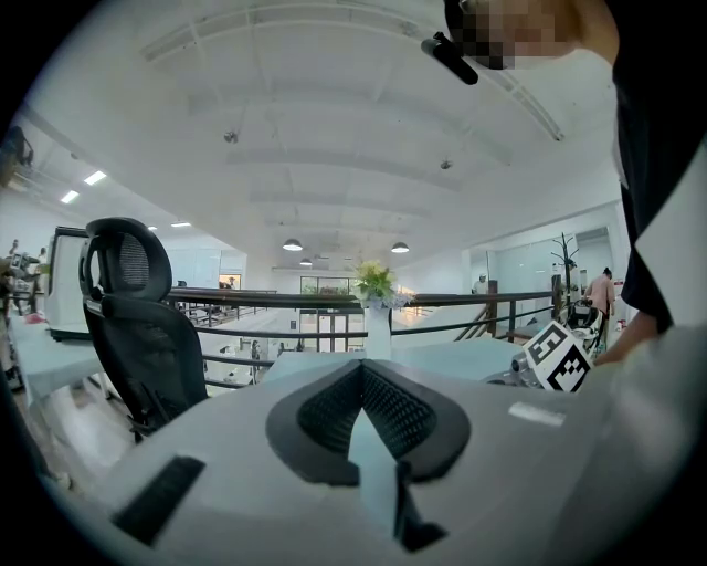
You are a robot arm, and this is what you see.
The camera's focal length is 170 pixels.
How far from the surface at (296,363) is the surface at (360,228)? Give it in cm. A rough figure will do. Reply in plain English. From the surface at (360,228) to the surface at (296,363) it is 509 cm.
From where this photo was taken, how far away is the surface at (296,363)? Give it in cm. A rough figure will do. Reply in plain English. The surface at (296,363) has a depth from the camera of 61 cm.
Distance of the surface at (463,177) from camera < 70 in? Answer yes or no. No.
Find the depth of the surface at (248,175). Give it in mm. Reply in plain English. From the lens, the surface at (248,175) is about 3033 mm away.
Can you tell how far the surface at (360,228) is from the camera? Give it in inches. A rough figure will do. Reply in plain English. The surface at (360,228) sits 207 in from the camera.
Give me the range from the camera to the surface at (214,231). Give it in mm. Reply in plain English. Seen from the camera, the surface at (214,231) lies at a depth of 2871 mm.
